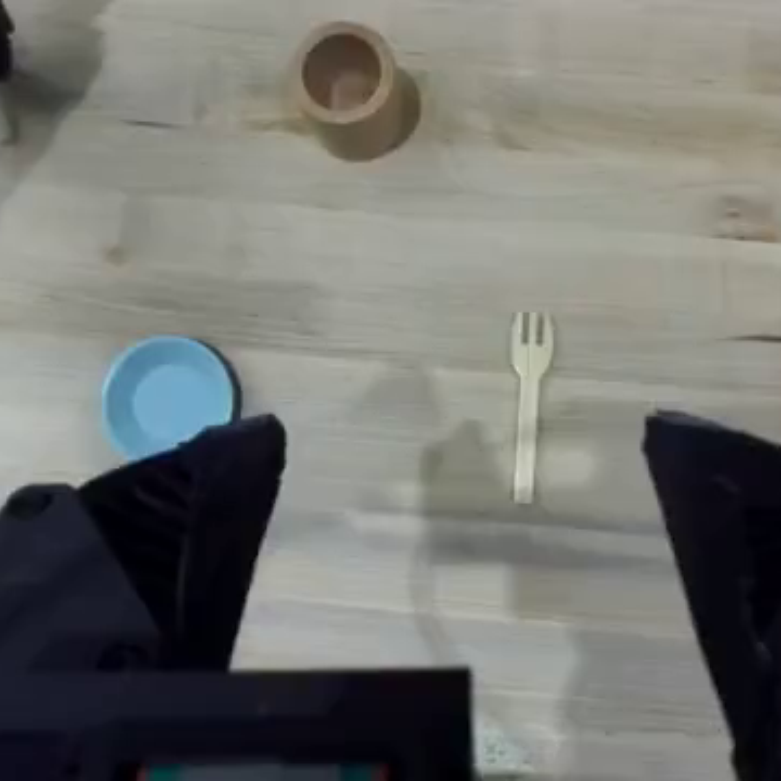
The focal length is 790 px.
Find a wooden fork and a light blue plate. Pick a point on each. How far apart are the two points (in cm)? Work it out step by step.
Wooden fork: at (532, 333), depth ≈ 47.5 cm
Light blue plate: at (172, 393), depth ≈ 47.7 cm
Difference across the image ≈ 21.9 cm
Depth difference = 47.7 - 47.5 = 0.2 cm
Distance = sqrt(difference across the image^2 + depth difference^2) = sqrt(21.9^2 + 0.2^2) = 21.9 cm
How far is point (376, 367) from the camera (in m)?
0.478
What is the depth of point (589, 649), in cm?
46.1
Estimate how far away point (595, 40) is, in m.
0.489
